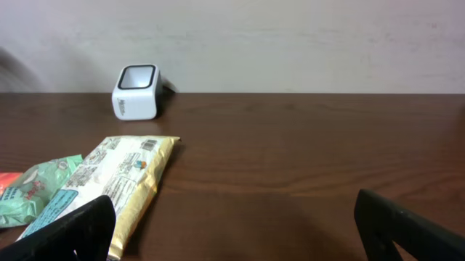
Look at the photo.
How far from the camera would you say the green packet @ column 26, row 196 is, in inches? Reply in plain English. About 10.8 inches.
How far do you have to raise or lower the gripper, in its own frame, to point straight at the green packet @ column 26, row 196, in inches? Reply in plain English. Go 4.5 inches down.
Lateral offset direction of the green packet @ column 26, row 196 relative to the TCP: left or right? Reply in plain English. I'd say left.
